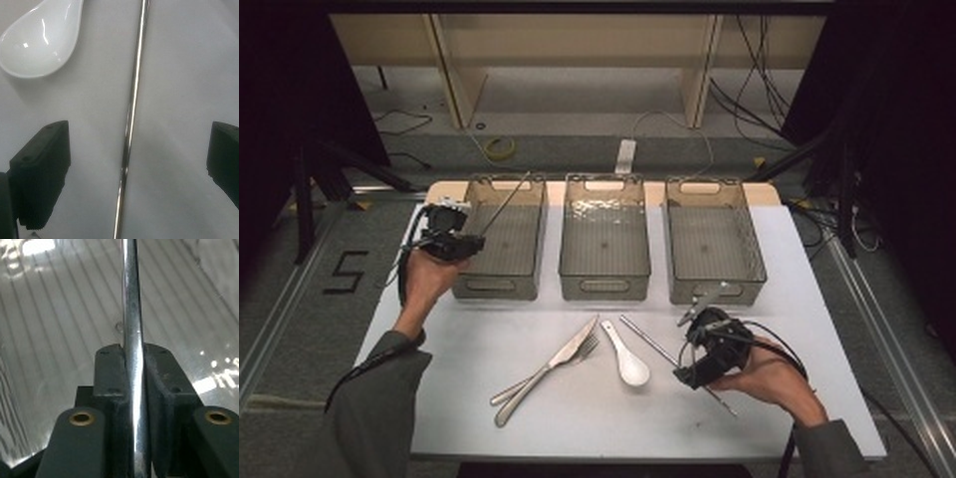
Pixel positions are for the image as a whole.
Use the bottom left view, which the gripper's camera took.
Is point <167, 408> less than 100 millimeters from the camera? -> Yes.
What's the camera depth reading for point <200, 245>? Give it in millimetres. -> Around 221 millimeters.
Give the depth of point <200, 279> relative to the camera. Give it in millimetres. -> Around 216 millimeters.
